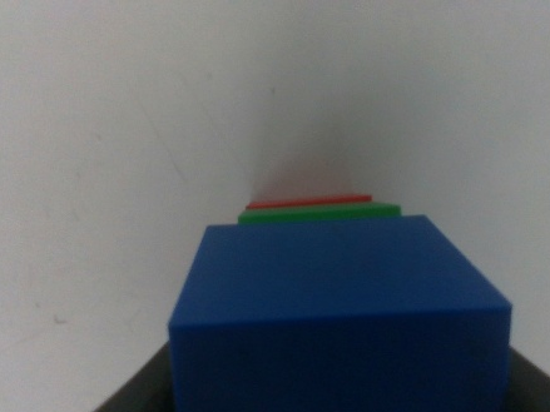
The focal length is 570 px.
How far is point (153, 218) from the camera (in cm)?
26.4
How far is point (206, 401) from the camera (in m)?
0.093
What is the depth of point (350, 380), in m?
0.093
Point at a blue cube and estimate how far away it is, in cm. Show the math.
Location: (340, 324)
Edges: (169, 333), (509, 333)
Size in pixels = 509 - 169 = 340 px
Physical size ≈ 5.8 cm
Distance = focal length · physical size / size in pixels = 570 · 5.8 / 340 = 9.7 cm
